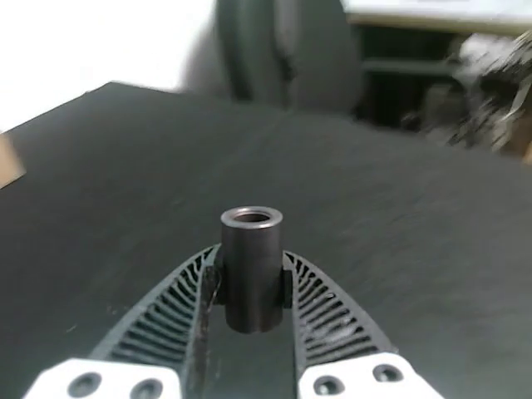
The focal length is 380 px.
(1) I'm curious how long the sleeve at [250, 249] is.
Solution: 4.1 cm.
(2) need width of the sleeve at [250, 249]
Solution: 2.0 cm.
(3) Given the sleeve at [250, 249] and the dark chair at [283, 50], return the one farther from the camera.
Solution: The dark chair.
